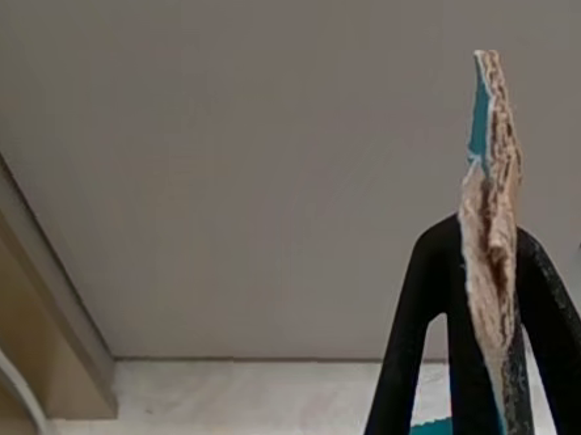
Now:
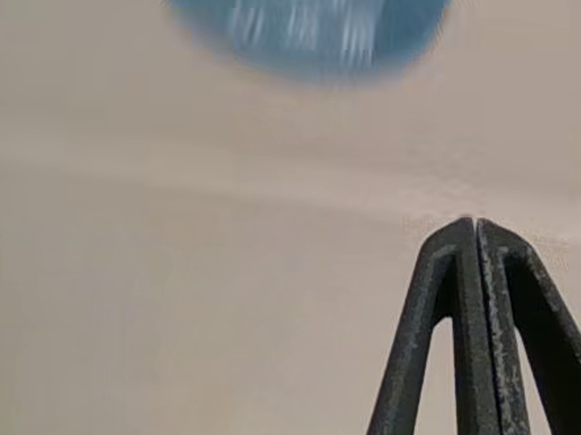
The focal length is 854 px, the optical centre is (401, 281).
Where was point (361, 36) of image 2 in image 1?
out of view
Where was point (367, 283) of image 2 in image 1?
out of view
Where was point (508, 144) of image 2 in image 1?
out of view
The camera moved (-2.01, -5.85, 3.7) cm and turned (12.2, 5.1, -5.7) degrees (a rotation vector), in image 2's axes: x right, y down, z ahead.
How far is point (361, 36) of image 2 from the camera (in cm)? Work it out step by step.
Same point in image 1: out of view, so can't triangulate
Depth ~ 30.2 cm
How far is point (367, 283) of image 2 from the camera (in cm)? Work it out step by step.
Same point in image 1: out of view, so can't triangulate
Depth ~ 39.5 cm
